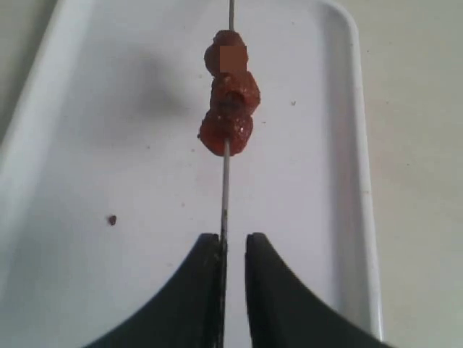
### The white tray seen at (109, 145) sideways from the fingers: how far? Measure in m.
It comes to 0.067 meters to the left.

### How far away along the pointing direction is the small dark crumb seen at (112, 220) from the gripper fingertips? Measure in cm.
Roughly 5.9 centimeters ahead of the tips.

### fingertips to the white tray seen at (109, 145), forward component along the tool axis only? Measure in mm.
Still 88 millimeters.

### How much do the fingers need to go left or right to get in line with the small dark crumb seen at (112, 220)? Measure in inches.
Roughly 2.4 inches to the left.

